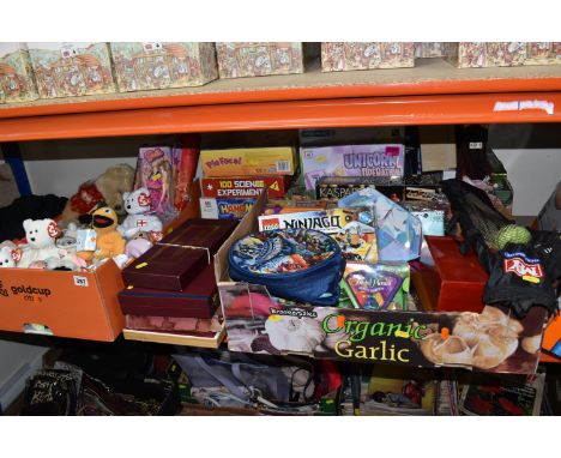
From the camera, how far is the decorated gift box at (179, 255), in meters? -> 1.431 meters
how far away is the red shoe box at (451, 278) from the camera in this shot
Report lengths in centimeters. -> 126.1 centimeters
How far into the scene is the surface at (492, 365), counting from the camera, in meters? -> 1.233 meters
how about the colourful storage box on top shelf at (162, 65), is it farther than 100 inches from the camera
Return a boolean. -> False
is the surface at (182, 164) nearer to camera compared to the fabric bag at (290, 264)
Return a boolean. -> False
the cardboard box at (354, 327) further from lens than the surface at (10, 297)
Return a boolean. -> False
